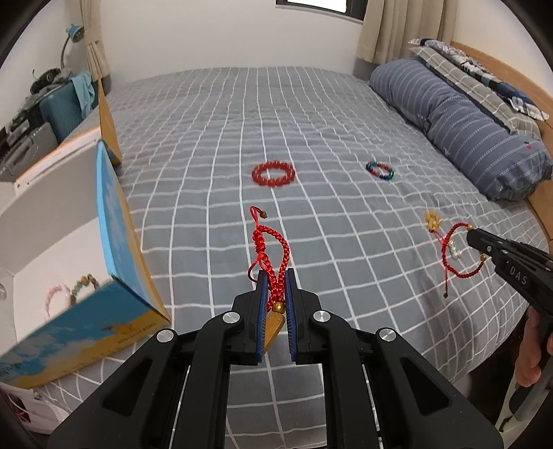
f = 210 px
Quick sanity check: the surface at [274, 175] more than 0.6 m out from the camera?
no
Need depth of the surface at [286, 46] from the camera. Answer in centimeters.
Approximately 82.1 cm.
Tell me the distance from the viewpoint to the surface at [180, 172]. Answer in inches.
I'd estimate 13.7 in.
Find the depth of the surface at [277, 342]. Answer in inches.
Roughly 7.4 in.
